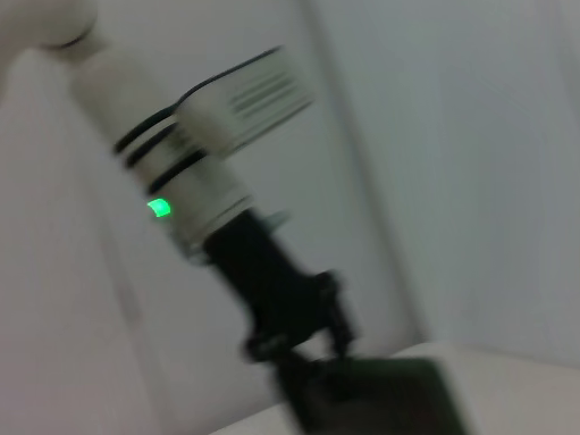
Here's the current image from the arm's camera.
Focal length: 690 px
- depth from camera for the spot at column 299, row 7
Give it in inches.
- Its depth is about 37.0 in.
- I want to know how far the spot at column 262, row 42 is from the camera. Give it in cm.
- Roughly 91.8 cm.
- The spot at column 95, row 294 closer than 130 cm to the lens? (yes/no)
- Yes.
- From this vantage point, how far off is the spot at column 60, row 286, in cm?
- The camera is 81.6 cm from the spot at column 60, row 286.
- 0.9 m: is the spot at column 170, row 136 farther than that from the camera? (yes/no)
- No.
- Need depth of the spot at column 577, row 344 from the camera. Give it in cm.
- It's roughly 70.0 cm from the lens.
